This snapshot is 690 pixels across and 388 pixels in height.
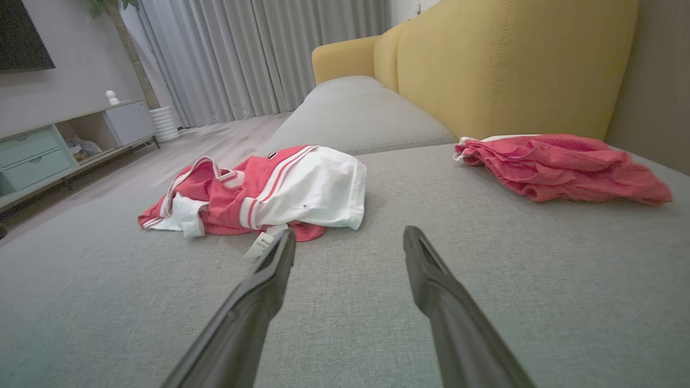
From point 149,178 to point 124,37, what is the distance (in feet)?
6.193

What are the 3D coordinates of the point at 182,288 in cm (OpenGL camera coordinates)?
(-15.1, -8.8, -23.9)

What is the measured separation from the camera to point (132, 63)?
2.866 meters

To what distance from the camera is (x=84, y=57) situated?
2457 mm

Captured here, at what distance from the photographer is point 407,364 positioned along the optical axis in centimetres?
16.0

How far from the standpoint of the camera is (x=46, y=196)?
77.69 inches

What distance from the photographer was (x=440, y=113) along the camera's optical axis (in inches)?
34.19

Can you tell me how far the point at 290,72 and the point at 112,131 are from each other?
2.097 metres

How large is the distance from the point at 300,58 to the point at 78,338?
3.802 metres

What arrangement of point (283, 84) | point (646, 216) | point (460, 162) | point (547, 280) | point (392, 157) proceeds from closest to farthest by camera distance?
point (547, 280) < point (646, 216) < point (460, 162) < point (392, 157) < point (283, 84)

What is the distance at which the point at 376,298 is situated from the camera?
0.202 meters

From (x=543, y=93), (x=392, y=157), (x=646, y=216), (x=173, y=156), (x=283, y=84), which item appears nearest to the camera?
(x=646, y=216)

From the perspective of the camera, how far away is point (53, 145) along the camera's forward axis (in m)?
1.796

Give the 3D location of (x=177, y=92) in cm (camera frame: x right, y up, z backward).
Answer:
(-223.7, 135.5, -363.6)

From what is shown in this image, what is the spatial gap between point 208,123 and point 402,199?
162.63 inches

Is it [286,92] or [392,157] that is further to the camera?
[286,92]

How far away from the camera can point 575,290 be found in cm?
18.1

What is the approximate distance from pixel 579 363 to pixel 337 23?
3.898m

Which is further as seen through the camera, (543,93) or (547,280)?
(543,93)

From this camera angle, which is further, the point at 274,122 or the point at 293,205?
the point at 274,122

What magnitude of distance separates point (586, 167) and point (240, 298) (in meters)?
0.319

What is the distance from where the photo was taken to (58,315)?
0.235 m

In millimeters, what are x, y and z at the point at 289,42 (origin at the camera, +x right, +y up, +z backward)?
(-691, 1873, -3446)
